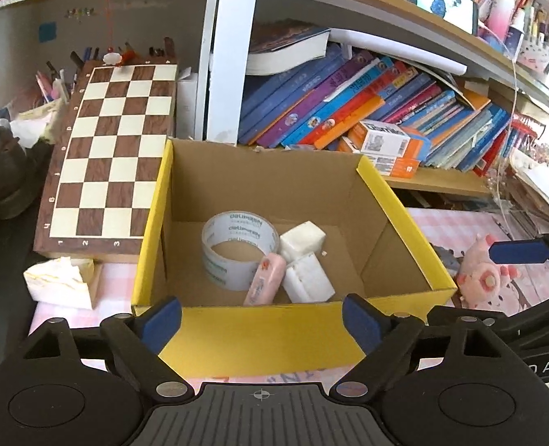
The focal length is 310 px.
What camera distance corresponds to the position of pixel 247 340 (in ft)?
0.651

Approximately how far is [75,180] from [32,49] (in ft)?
1.415

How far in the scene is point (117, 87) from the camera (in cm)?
33.9

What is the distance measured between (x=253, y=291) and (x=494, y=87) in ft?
2.584

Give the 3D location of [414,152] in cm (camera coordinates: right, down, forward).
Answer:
(24.4, -12.2, 48.6)

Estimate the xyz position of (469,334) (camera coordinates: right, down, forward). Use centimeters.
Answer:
(6.2, 3.5, 7.8)

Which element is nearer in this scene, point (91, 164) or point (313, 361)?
point (313, 361)

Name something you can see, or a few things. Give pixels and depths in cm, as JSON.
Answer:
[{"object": "crumpled tissue pack", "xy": [56, 279], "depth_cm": 23.9}, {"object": "chessboard", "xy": [110, 155], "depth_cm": 30.7}, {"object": "yellow-rimmed cardboard box", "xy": [262, 332], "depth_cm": 19.4}, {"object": "white charger plug", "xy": [308, 279], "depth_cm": 29.7}, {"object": "pink pig toy", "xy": [482, 279], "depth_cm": 33.0}, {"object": "white block", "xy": [302, 235], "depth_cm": 34.6}]

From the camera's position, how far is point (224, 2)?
26.4 centimetres

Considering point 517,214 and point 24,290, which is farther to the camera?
point 517,214

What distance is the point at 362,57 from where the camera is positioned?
0.422m

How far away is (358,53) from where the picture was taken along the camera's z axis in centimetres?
42.2

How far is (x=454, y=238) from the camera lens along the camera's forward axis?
0.480 m

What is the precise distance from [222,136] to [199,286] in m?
0.186

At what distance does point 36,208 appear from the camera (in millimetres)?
275

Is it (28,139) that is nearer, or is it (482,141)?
(28,139)

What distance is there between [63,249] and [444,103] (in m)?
0.646

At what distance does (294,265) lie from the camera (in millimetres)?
297
